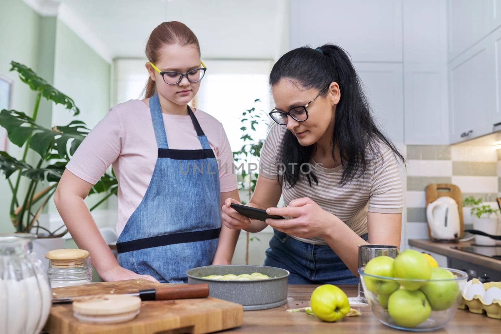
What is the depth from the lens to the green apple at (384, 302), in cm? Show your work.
Opposite edges: (384, 294), (384, 309)
Real size parallel to the image plane ≈ 2.7 cm
Size in the image = 309 - 294 = 15 px
Focal length ≈ 430 px
Distance = focal length * real size / size in the image = 430 * 2.7 / 15 = 77.4 cm
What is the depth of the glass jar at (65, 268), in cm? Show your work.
Opposite edges: (47, 269), (92, 269)
Real size parallel to the image plane ≈ 10.6 cm
Size in the image = 92 - 47 = 45 px
Distance = focal length * real size / size in the image = 430 * 10.6 / 45 = 101.3 cm
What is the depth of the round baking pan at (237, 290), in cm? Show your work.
Opposite edges: (188, 283), (288, 284)
Real size parallel to the image plane ≈ 20.4 cm
Size in the image = sqrt((288 - 188)^2 + (284 - 283)^2) = 100 px
Distance = focal length * real size / size in the image = 430 * 20.4 / 100 = 87.7 cm
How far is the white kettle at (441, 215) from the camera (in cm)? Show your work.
Opposite edges: (443, 196), (443, 240)
Real size parallel to the image plane ≈ 30.5 cm
Size in the image = 240 - 196 = 44 px
Distance = focal length * real size / size in the image = 430 * 30.5 / 44 = 298.1 cm
